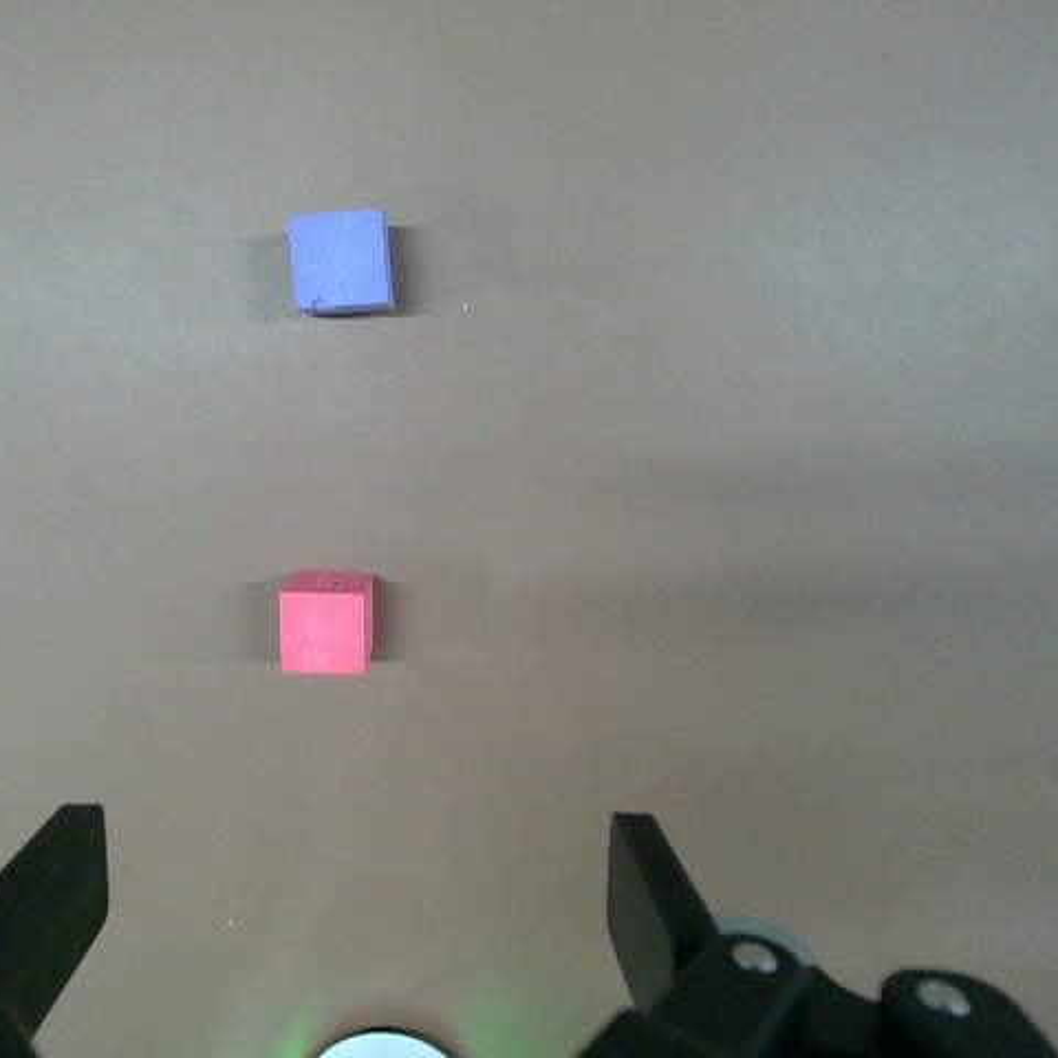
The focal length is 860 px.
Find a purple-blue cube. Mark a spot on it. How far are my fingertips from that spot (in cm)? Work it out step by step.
Where the fingertips would meet: pixel (358, 861), depth: about 16.4 cm
Purple-blue cube: pixel (340, 252), depth: about 54.8 cm
Ahead = object depth - fingertip depth = 54.8 - 16.4 = 38.4 cm
Right of the fingertips: about -3.6 cm
Down from the fingertips: about -24.6 cm
Straight-line distance = sqrt(ahead^2 + right^2 + down^2) = sqrt(38.4^2 + (-3.6)^2 + (-24.6)^2) = 45.7 cm
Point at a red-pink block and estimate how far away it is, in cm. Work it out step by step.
Location: (325, 607)
Opposite edges: (281, 622), (371, 622)
Apparent size = 371 - 281 = 90 px
Real size: about 6.4 cm
Depth = focal length * real size / apparent size = 860 * 6.4 / 90 = 61.2 cm
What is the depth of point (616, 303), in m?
0.602
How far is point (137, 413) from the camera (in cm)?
63.4
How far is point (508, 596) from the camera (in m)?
0.646
